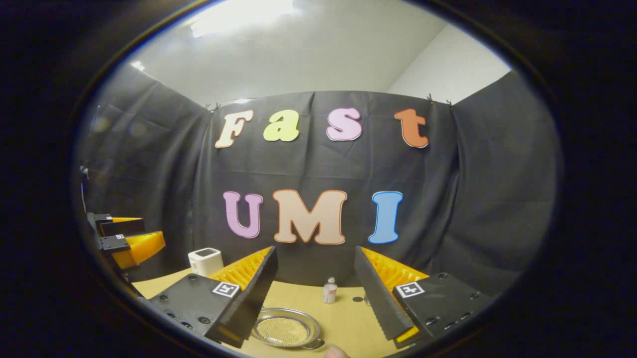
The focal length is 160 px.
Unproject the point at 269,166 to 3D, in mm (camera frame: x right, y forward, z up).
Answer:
(-266, 831, 104)

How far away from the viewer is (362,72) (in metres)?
1.625

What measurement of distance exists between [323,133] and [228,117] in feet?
2.283

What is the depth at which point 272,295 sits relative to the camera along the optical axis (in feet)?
1.971

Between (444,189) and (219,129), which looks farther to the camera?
(219,129)

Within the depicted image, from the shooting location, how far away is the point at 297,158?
2.709 ft

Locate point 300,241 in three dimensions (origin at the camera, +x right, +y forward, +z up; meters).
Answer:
(-0.093, 0.758, -0.334)

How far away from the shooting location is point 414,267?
26.88 inches

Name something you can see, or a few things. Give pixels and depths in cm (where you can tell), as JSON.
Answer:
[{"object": "small bottle", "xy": [329, 291], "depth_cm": 54.0}, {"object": "white box", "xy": [205, 261], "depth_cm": 58.8}, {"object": "pot", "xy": [285, 327]}]

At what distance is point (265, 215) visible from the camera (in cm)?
79.0

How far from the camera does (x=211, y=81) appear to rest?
152.9cm

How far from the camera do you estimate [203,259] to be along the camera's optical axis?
22.68 inches

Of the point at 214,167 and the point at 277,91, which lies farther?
the point at 277,91

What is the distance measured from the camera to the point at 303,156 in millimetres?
825

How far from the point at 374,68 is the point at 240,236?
252.6cm

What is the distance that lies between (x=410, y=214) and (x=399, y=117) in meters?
0.661

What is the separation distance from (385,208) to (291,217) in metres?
0.472

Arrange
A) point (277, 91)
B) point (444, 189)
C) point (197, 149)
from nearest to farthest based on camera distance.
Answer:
point (444, 189), point (197, 149), point (277, 91)
